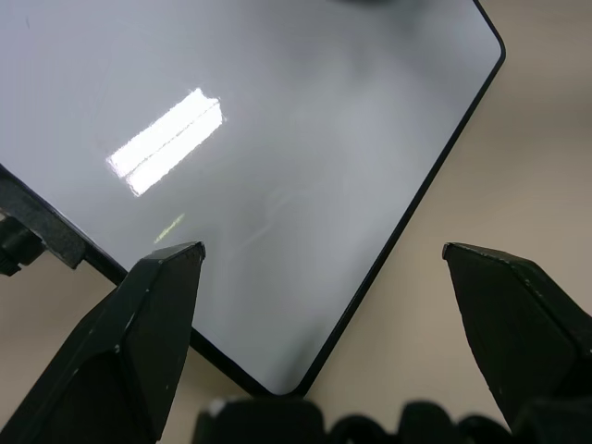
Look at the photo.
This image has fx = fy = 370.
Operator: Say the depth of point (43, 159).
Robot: ~4 inches
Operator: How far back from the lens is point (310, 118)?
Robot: ~6 inches
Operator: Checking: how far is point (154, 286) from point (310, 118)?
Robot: ~4 inches
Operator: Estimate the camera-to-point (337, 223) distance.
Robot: ~6 inches
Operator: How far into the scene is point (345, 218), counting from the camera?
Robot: ~6 inches
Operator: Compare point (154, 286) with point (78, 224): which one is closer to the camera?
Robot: point (154, 286)
